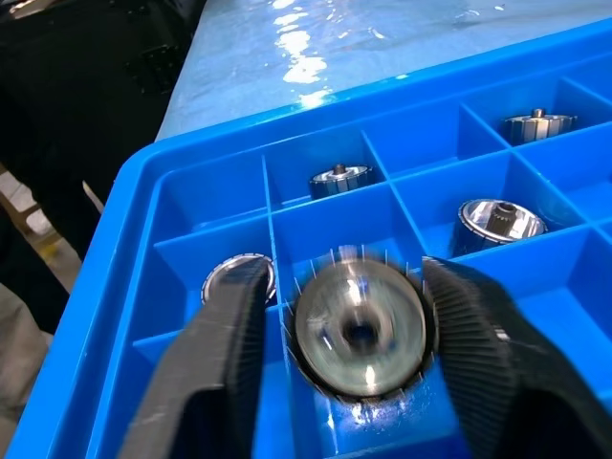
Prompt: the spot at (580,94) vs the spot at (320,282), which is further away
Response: My answer is the spot at (580,94).

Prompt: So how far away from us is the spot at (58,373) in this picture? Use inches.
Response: Around 4.4 inches.

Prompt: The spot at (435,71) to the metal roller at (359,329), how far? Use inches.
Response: About 6.3 inches.

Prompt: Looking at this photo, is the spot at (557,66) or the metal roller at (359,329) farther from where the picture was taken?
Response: The spot at (557,66) is the more distant one.

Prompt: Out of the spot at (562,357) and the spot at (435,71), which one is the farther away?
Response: The spot at (435,71) is more distant.

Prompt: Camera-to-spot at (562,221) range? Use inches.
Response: 5.5 inches, roughly.

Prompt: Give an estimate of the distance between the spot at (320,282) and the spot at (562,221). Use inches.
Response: Looks like 4.2 inches.

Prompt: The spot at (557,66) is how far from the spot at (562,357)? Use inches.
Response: Around 7.4 inches, point to point.

